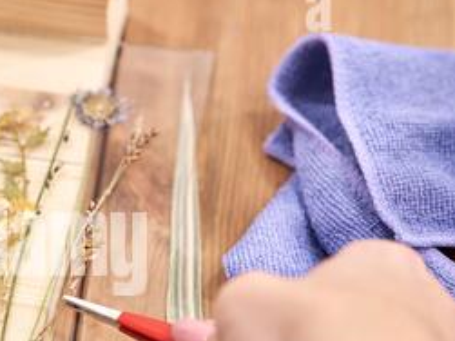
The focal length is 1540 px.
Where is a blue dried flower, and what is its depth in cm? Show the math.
Location: (98, 107)
Edge pixels: (75, 104), (125, 113)
Apparent size = sqrt((125 - 75)^2 + (113 - 104)^2) = 51 px
Real size ≈ 2.3 cm
Distance = focal length * real size / apparent size = 1540 * 2.3 / 51 = 69.5 cm
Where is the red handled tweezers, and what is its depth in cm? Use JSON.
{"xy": [131, 325], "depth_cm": 58.2}
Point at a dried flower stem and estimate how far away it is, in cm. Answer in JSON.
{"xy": [15, 276], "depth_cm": 62.4}
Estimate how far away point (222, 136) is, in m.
0.698
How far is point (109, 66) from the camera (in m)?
0.720
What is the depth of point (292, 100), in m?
0.693
